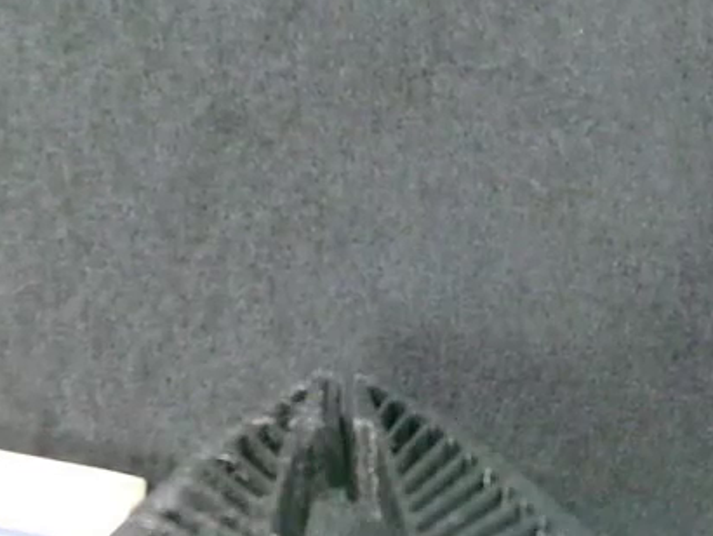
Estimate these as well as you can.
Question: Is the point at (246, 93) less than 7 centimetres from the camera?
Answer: No

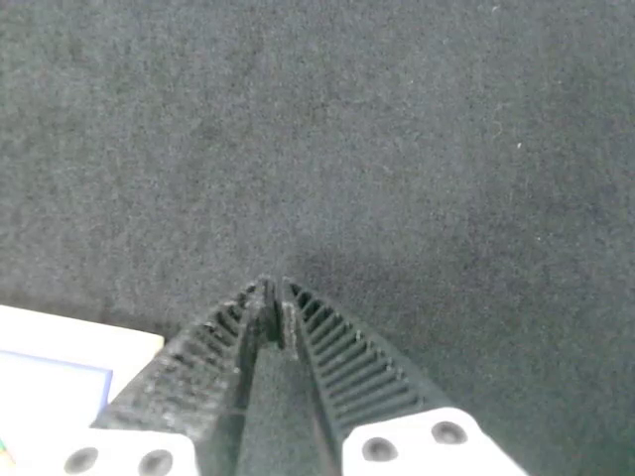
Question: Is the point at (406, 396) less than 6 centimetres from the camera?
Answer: No

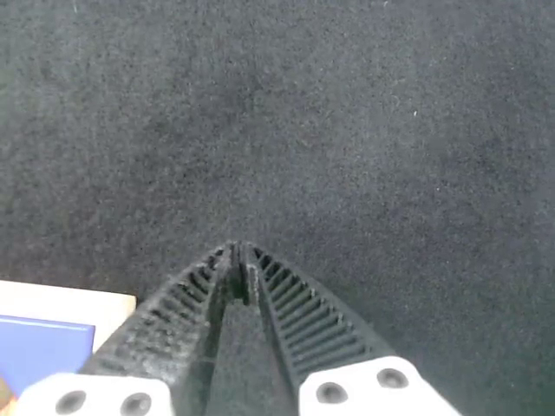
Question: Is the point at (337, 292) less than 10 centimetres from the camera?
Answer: No

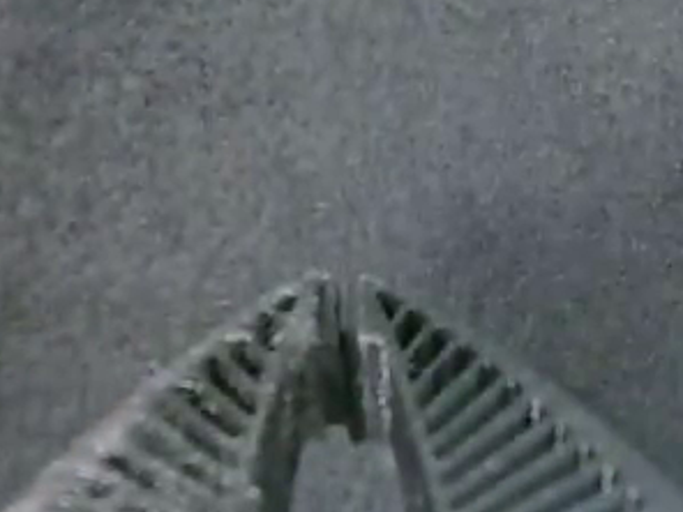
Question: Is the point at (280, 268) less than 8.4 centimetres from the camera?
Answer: No

